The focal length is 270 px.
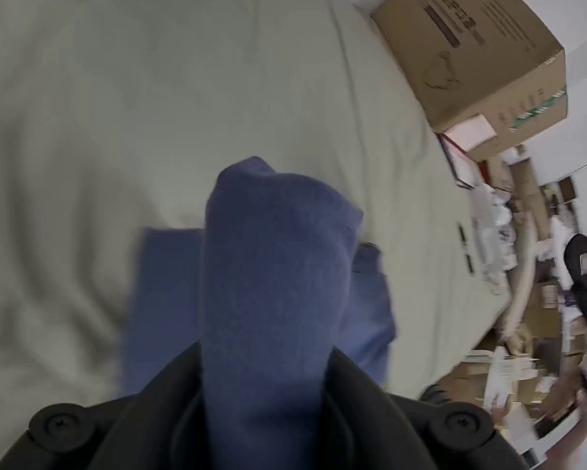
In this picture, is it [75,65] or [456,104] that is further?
[456,104]

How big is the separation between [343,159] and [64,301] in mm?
369

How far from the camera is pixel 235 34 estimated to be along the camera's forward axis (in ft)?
1.081

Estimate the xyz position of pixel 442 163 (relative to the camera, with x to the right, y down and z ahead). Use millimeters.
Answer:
(413, -183, 671)

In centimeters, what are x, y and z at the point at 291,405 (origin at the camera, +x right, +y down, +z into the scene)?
(0.1, 5.1, 7.2)

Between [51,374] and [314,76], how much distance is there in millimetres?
510

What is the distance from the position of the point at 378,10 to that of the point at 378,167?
34.86 inches

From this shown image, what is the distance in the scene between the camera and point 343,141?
1.300 ft

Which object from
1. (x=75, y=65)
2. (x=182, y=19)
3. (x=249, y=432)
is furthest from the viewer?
(x=182, y=19)

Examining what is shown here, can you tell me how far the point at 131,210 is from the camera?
0.647ft

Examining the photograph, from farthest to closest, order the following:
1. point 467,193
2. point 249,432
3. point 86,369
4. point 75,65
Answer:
point 467,193 → point 75,65 → point 86,369 → point 249,432

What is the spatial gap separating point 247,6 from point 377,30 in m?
0.673

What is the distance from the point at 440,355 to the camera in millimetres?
438

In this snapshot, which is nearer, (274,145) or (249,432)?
(249,432)

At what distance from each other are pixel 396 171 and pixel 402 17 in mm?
753

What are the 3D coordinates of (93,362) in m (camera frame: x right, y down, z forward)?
(-0.142, 0.100, 0.153)

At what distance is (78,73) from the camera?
7.21 inches

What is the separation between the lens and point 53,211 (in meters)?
0.157

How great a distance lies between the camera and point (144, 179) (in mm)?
210

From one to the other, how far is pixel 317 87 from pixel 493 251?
0.710 metres

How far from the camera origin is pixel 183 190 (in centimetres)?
23.0

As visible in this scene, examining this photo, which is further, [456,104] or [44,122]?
[456,104]

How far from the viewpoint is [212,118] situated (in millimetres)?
267
